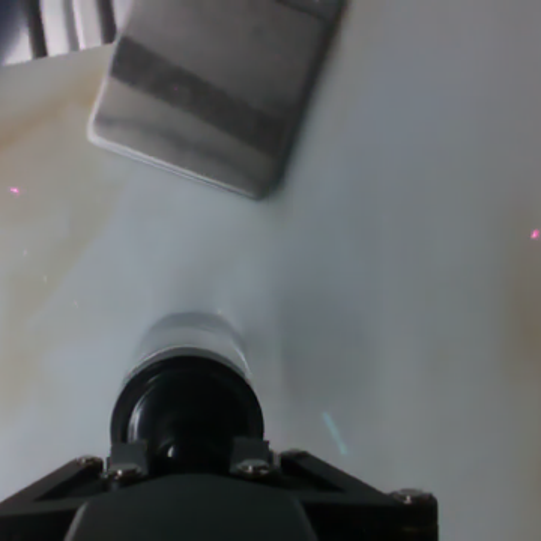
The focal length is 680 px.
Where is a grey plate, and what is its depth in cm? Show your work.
Location: (202, 102)
Edge pixels: (121, 37), (305, 103)
Apparent size = sqrt((305 - 121)^2 + (103 - 37)^2) = 195 px
Physical size ≈ 10.5 cm
Depth = focal length * physical size / apparent size = 680 * 10.5 / 195 = 36.6 cm
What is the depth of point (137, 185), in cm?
38.5
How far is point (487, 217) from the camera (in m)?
0.38
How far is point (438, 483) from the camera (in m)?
0.40
